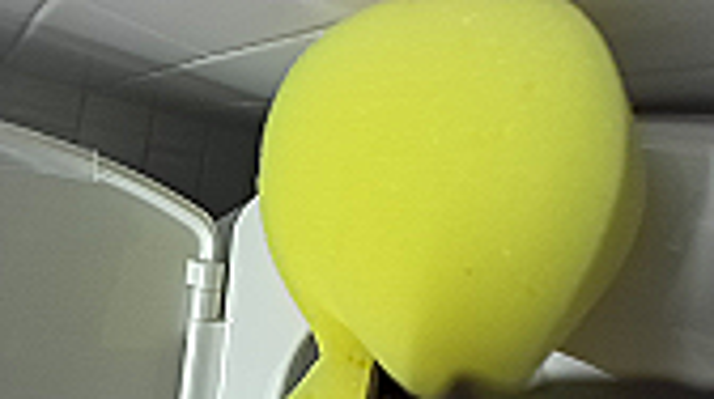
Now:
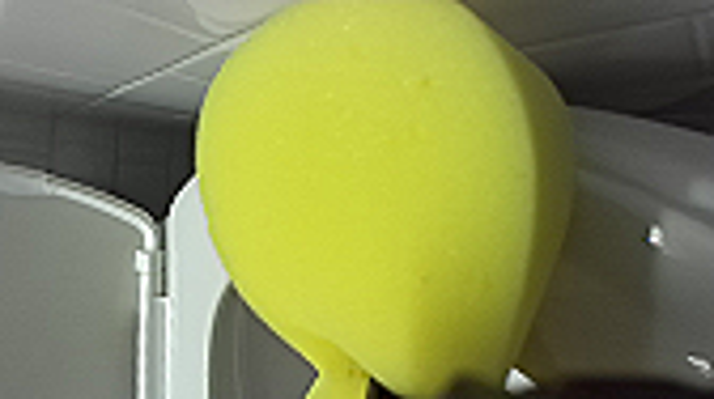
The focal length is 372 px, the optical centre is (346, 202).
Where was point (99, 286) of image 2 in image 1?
[143, 300]
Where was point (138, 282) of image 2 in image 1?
[189, 297]
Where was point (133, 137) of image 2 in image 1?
[169, 122]
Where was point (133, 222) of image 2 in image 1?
[188, 223]
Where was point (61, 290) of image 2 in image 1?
[98, 302]
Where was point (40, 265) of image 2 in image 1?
[76, 268]
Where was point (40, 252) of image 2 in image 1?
[77, 252]
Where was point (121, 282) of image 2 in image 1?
[169, 297]
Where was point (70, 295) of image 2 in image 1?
[107, 308]
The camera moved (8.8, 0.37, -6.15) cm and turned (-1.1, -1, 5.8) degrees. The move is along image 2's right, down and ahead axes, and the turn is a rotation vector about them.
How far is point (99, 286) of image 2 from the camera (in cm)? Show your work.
Match in image 1: (143, 300)
Lens distortion: small
Without the rotation = (143, 300) rotated by (1.1, 1, -5.8) degrees = (163, 311)
Parallax in x = 163 - 99 = 64 px
Pixels from centre = 163 - 346 = -183 px
Depth = (focal length * move right - pixels from centre * move ahead) / parallax = (372 * 8.8 - (-183) * (-6.15)) / 64 = (3273.6 - 1125.45) / 64 = 2148.15 / 64 = 33.6 cm
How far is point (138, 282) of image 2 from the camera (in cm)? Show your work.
Match in image 1: (189, 297)
Lens distortion: small
Without the rotation = (189, 297) rotated by (1.1, 1, -5.8) degrees = (207, 304)
Parallax in x = 207 - 138 = 69 px
Pixels from centre = 207 - 346 = -139 px
Depth = (focal length * move right - pixels from centre * move ahead) / parallax = (372 * 8.8 - (-139) * (-6.15)) / 69 = (3273.6 - 854.85) / 69 = 2418.75 / 69 = 35.1 cm
